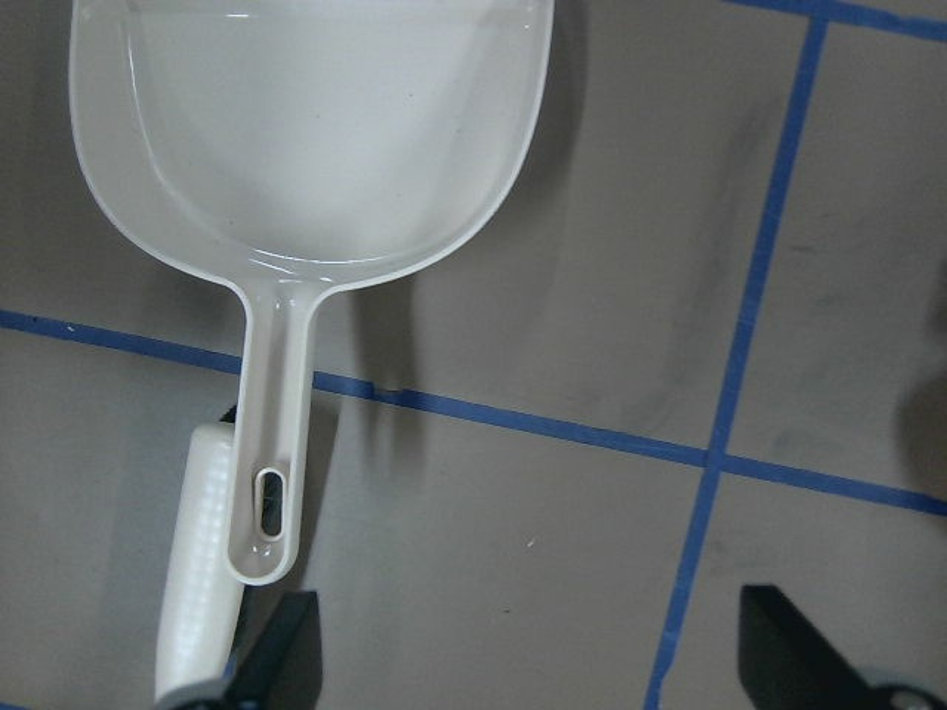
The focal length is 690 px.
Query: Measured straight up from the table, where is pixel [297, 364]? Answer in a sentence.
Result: Its height is 6.4 centimeters.
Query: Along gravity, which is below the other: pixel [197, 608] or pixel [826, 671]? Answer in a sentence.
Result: It's pixel [197, 608].
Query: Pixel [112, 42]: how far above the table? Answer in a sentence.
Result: Its height is 1.7 centimeters.
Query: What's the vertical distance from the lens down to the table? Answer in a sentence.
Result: The camera is at 33.7 centimeters.
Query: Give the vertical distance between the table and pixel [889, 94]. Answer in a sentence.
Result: It's 0.0 centimeters up.
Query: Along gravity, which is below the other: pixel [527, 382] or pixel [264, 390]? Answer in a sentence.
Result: Pixel [527, 382] is lower.
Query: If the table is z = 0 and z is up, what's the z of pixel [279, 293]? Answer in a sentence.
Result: Its height is 5.6 centimeters.
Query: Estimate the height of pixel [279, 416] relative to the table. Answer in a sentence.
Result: Its height is 6.7 centimeters.
